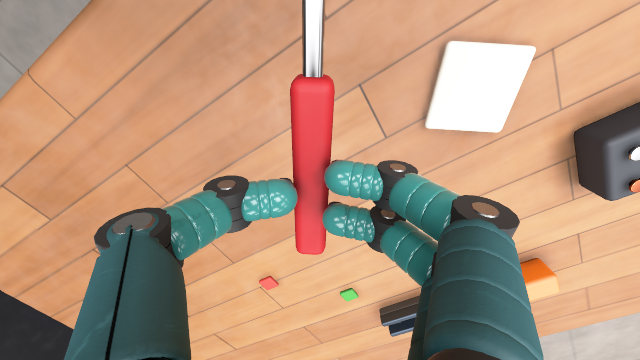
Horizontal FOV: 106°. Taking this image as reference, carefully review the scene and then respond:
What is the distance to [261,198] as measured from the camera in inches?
3.98

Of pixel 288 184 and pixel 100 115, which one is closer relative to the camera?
pixel 288 184

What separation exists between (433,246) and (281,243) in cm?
36.9

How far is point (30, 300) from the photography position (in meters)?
0.530

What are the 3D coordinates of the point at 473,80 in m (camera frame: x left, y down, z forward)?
(-0.179, -0.116, 0.284)

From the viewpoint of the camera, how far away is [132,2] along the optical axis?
0.865 ft

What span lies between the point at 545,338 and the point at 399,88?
9.056 ft

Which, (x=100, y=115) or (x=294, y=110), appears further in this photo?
(x=100, y=115)

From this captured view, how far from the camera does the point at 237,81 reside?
11.85 inches

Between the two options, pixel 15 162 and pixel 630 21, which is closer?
pixel 630 21

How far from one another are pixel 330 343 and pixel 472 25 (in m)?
0.666

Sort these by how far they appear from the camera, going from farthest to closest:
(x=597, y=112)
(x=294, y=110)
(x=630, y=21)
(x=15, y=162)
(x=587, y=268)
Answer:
(x=587, y=268) > (x=15, y=162) > (x=597, y=112) > (x=630, y=21) > (x=294, y=110)

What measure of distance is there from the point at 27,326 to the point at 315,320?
72.55 inches

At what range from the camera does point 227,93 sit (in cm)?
30.8

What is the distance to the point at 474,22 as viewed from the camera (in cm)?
26.6

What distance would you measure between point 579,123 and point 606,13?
0.123 metres

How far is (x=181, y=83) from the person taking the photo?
0.304 meters

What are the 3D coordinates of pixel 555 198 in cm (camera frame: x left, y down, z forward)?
(-36.2, 2.8, 37.4)

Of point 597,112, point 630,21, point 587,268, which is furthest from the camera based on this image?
point 587,268

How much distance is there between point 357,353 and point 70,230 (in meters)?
0.661

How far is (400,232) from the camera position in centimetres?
9.9

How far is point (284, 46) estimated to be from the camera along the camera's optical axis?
28.1 centimetres

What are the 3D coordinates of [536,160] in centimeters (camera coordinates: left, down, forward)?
(-30.6, -2.8, 34.4)
